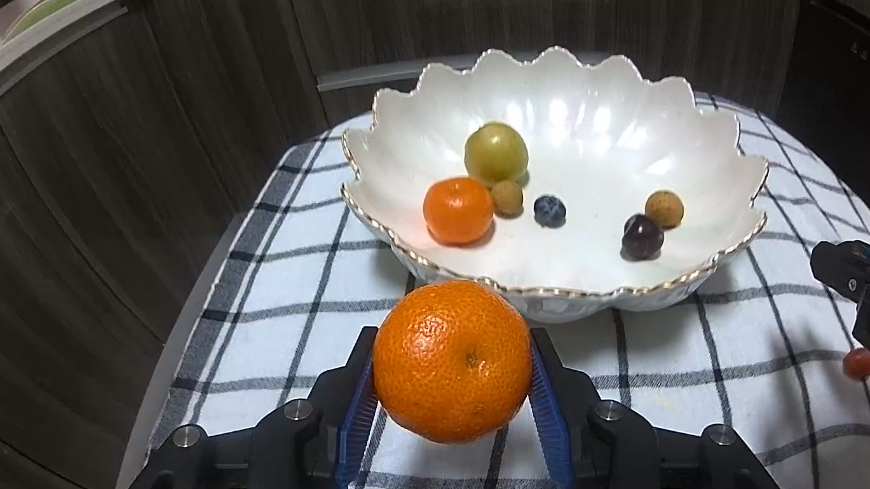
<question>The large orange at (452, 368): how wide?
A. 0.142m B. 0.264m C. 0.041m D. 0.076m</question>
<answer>C. 0.041m</answer>
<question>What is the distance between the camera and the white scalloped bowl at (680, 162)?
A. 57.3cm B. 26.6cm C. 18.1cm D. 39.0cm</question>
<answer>B. 26.6cm</answer>
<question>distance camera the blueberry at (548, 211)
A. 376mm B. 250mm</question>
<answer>B. 250mm</answer>
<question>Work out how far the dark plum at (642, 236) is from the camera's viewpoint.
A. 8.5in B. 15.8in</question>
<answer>A. 8.5in</answer>
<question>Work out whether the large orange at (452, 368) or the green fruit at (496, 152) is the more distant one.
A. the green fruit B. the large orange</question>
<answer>A. the green fruit</answer>
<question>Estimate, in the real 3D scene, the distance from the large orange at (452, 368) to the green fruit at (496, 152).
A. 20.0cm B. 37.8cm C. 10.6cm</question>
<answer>A. 20.0cm</answer>
